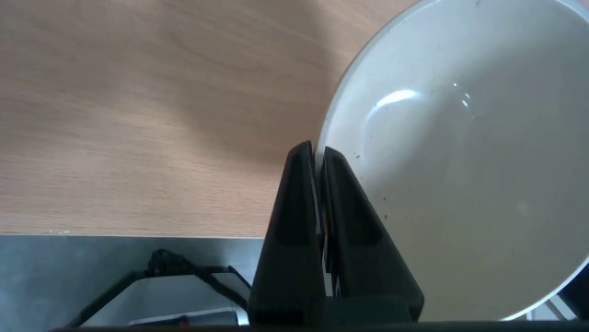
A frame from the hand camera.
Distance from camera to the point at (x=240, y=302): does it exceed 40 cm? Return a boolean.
True
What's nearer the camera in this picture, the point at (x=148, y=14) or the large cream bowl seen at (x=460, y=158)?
The point at (x=148, y=14)
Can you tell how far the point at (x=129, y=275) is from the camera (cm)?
Roughly 80.7 cm
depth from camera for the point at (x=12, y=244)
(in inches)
Roughly 26.4 in
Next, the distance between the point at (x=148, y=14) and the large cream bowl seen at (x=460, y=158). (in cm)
Roughly 19.5 cm
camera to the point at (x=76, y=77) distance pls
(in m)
Roughly 0.128 m
